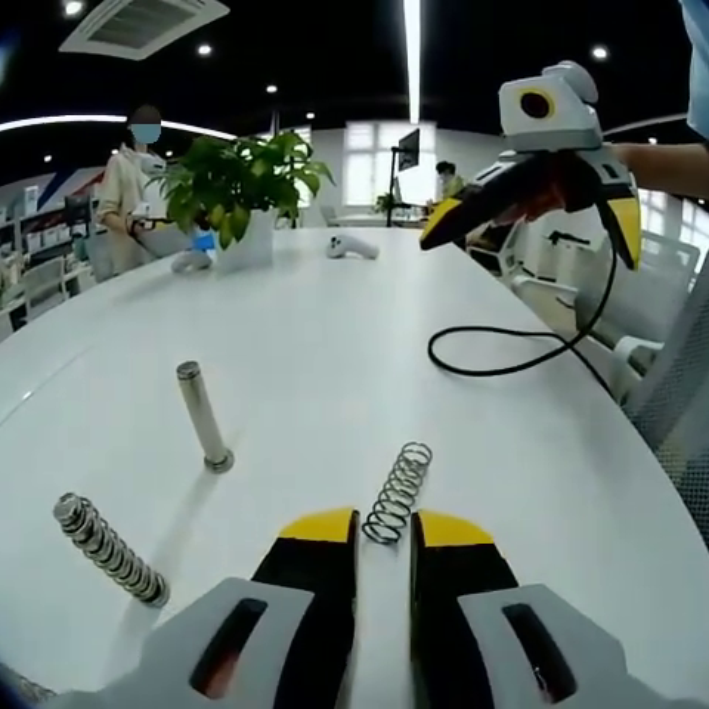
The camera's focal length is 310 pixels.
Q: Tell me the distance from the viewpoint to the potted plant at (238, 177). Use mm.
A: 469 millimetres
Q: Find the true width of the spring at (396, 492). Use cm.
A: 1.7 centimetres
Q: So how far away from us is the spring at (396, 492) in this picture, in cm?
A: 13.0 centimetres
